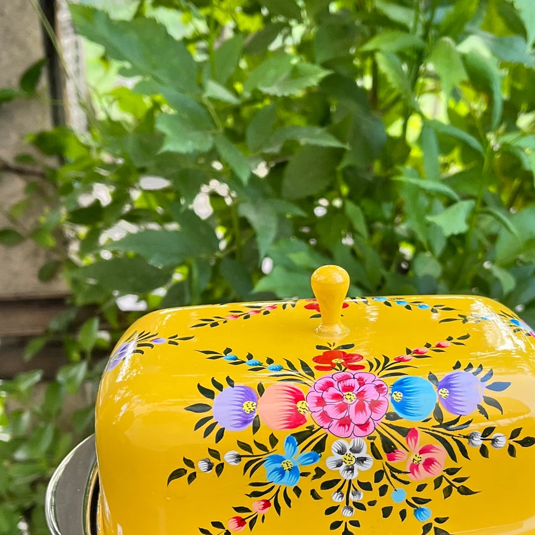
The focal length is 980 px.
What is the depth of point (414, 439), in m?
0.398
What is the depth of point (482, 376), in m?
0.406
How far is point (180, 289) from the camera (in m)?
0.587
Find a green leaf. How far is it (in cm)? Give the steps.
Location: (138, 46)
Edges: (70, 8), (195, 78)
Span in pixels = √((195 - 70)² + (78 - 8)²) = 143 px
Real span ≈ 7.2 cm
Distance = focal length · real span / span in pixels = 980 · 7.2 / 143 = 49.3 cm
